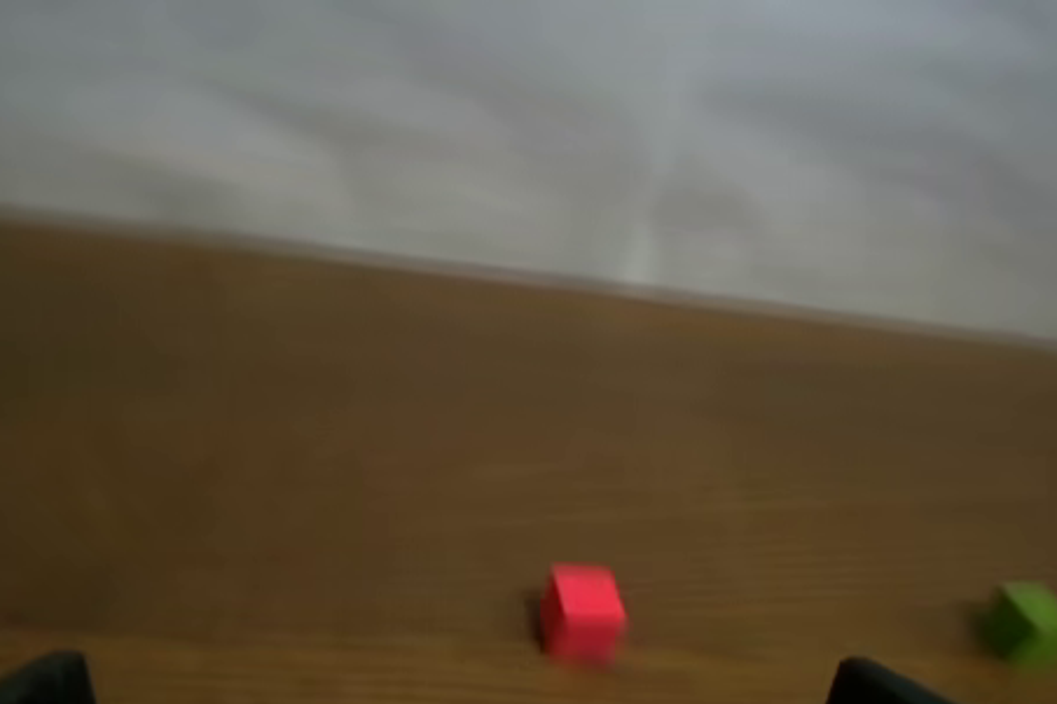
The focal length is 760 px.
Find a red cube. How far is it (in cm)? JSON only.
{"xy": [583, 599], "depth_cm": 31.0}
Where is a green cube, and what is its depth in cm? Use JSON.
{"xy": [1030, 623], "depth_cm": 35.2}
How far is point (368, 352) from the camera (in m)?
0.499
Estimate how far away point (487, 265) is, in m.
0.639
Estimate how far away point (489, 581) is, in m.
0.345
